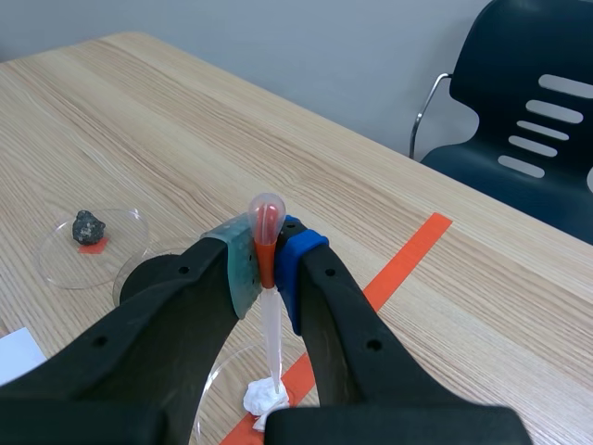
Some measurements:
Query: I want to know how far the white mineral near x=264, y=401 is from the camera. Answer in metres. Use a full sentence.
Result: The camera sees the white mineral near x=264, y=401 at a depth of 0.221 m.
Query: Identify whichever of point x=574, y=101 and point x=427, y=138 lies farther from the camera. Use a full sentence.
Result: Measured from the camera, the farther of point x=574, y=101 and point x=427, y=138 is point x=427, y=138.
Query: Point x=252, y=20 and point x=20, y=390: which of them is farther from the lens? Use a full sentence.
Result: From the camera's viewpoint, the farther of point x=252, y=20 and point x=20, y=390 is point x=252, y=20.
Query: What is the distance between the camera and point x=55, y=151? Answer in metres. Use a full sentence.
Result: From the lens, point x=55, y=151 is about 0.413 m away.
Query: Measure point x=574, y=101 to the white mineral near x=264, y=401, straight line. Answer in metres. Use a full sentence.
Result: Measured point to point, point x=574, y=101 and the white mineral near x=264, y=401 are 0.840 m apart.
